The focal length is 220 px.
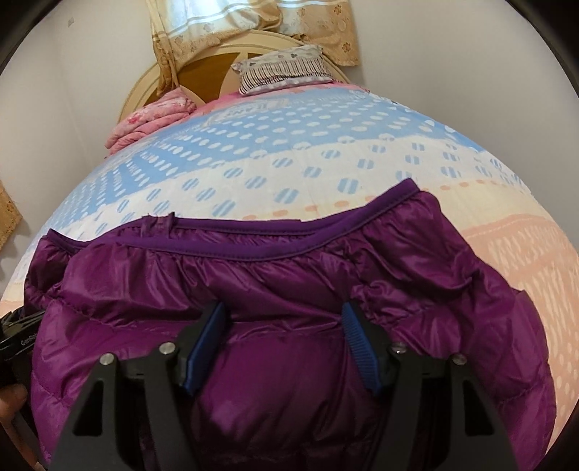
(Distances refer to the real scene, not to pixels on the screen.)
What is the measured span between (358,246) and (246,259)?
62 mm

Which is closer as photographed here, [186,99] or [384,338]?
[384,338]

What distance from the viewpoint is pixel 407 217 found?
113 mm

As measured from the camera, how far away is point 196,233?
0.462ft

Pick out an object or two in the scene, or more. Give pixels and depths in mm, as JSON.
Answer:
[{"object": "jacket", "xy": [274, 289], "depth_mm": 115}, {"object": "headboard", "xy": [203, 72], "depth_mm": 1176}]

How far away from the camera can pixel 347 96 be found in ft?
2.155

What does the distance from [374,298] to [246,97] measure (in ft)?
4.268

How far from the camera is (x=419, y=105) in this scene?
1.405 m

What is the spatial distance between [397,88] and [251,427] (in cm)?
200.5

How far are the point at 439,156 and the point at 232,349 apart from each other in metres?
0.355

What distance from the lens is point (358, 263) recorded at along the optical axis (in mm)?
116

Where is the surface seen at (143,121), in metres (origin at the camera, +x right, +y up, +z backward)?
(-0.831, 0.676, -0.956)

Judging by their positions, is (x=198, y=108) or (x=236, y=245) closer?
(x=236, y=245)

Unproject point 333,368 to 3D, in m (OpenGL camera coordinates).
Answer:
(0.021, -0.060, -0.087)

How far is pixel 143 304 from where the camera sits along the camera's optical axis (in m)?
0.109

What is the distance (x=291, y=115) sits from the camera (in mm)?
520

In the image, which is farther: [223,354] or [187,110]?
[187,110]

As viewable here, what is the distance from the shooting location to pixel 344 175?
0.257m
